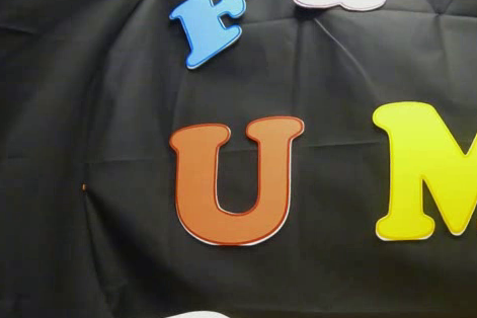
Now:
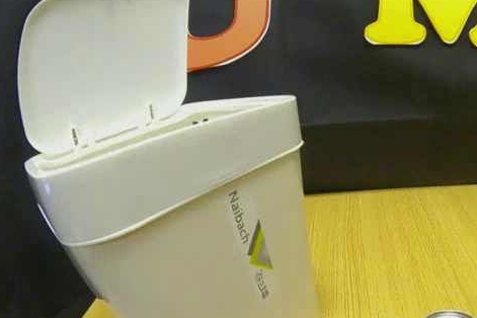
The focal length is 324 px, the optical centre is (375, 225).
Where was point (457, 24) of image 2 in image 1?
[466, 212]
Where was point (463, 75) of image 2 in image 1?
[471, 266]
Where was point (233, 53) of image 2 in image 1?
[257, 235]
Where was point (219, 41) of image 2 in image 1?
[245, 219]
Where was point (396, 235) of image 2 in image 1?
out of view
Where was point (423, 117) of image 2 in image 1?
[432, 305]
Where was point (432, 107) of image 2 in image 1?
[441, 296]
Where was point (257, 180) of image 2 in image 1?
out of view
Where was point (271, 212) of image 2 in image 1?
out of view
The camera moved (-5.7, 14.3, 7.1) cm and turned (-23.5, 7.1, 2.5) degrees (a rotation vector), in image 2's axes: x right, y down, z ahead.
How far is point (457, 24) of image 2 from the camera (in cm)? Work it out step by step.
In image 1: (466, 212)
Lens distortion: too large to triangulate
Estimated depth ≈ 48.5 cm
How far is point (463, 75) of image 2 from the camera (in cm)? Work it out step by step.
In image 1: (471, 266)
Lens distortion: too large to triangulate
Estimated depth ≈ 53.8 cm
